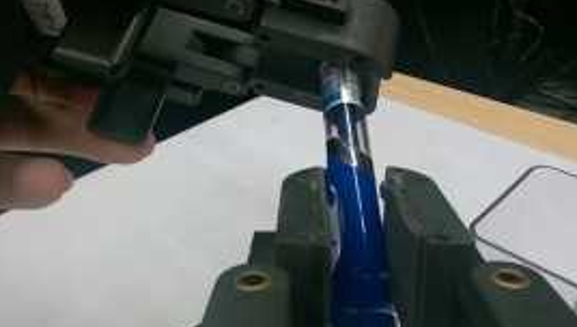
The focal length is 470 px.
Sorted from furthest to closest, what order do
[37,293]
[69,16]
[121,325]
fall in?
[37,293] → [121,325] → [69,16]

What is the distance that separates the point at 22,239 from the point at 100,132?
0.888 feet

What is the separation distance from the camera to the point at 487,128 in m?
0.457

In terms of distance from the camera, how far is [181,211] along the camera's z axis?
370 mm

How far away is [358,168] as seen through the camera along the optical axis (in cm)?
9.7

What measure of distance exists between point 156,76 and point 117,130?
0.021m

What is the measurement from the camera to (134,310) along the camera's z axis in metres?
0.290

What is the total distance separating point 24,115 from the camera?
0.155 metres

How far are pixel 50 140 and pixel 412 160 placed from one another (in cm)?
30.0

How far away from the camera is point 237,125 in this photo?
478 mm

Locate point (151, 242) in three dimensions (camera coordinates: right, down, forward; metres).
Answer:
(-0.099, 0.057, 0.343)

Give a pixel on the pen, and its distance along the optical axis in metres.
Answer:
[354,235], 0.089 metres

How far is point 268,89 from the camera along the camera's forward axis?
154 millimetres

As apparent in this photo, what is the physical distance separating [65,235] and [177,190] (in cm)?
9.0

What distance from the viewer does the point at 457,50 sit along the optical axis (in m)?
1.459

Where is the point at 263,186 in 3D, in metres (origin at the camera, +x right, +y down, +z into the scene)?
(-0.020, 0.019, 0.387)

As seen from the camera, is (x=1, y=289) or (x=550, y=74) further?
(x=550, y=74)

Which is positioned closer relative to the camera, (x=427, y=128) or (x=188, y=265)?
(x=188, y=265)
